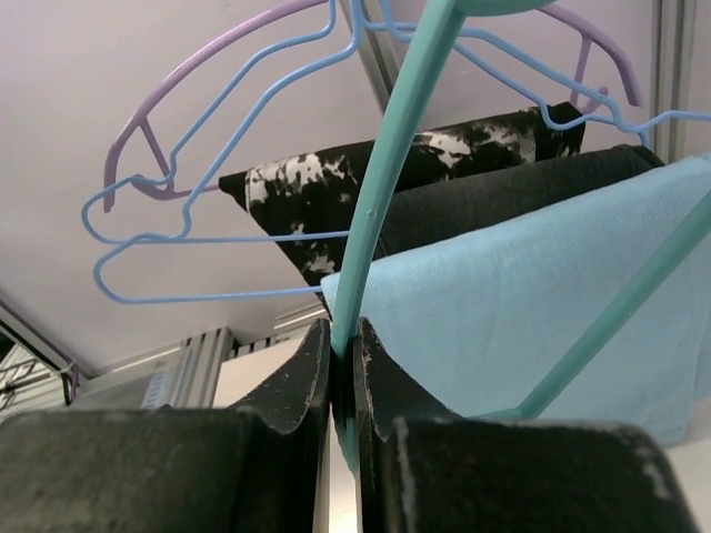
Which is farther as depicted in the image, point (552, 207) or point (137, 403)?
point (137, 403)

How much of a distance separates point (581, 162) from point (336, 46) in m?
0.34

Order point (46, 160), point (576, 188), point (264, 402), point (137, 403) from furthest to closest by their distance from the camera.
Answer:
point (137, 403), point (46, 160), point (576, 188), point (264, 402)

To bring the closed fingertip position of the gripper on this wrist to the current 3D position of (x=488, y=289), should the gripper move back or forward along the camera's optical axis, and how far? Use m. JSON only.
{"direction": "forward", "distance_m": 0.107}

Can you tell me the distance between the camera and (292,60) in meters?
0.52

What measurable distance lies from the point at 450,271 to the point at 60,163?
564 mm

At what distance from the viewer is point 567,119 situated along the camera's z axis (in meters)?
0.33

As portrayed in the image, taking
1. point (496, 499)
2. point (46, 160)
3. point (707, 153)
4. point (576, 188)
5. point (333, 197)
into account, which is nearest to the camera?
point (496, 499)

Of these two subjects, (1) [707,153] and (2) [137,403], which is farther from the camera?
(2) [137,403]

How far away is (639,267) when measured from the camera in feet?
0.83

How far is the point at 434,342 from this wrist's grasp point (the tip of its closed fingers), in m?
0.14

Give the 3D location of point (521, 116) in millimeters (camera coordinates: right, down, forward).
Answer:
(124, -115, 323)

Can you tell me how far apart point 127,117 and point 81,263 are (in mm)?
254

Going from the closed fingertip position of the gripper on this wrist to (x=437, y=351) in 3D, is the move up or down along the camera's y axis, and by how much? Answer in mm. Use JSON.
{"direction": "down", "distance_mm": 32}

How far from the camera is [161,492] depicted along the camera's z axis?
0.101 ft

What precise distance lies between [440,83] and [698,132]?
333mm

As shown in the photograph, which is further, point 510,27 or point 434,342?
point 510,27

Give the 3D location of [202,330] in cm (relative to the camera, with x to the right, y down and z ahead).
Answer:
(-26.7, 10.5, 76.1)

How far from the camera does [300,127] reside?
56.8 cm

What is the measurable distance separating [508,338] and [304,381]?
0.691ft

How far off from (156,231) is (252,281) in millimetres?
163

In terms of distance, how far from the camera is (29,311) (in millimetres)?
703

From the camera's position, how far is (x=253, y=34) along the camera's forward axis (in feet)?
1.65

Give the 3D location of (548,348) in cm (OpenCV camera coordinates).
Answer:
(12.5, 5.0, 28.0)

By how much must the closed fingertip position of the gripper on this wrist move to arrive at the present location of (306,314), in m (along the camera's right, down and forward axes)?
(-0.077, 0.053, 0.563)

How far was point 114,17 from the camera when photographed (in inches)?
18.97

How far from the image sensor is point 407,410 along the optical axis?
77 millimetres
